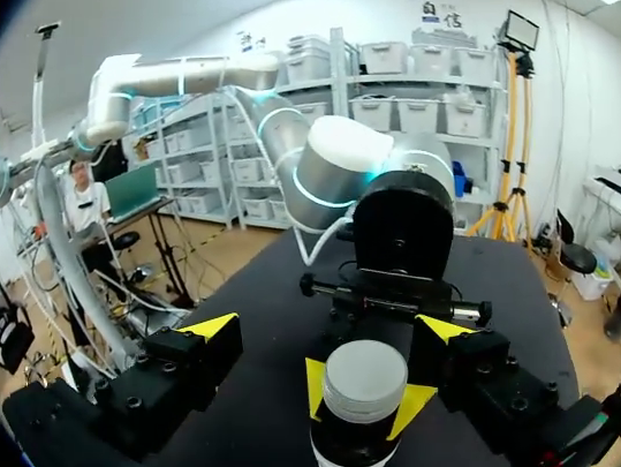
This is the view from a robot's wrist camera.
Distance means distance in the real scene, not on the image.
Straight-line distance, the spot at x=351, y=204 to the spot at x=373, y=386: 0.9 ft.
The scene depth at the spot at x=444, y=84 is 4.3 ft.
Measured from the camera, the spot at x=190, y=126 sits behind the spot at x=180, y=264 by 1.7 ft.
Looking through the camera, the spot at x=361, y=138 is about 0.9 ft away.
